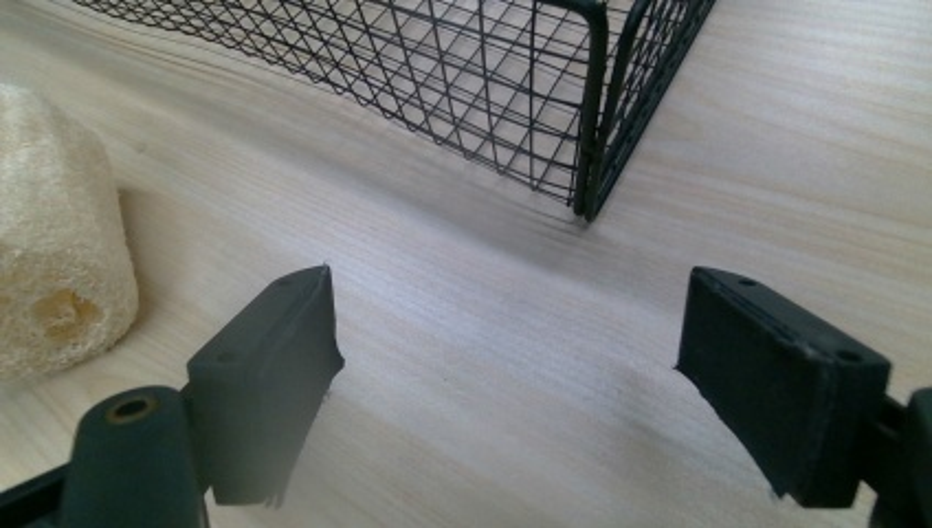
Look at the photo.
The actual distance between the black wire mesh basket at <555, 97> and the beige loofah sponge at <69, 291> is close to 0.169 m.
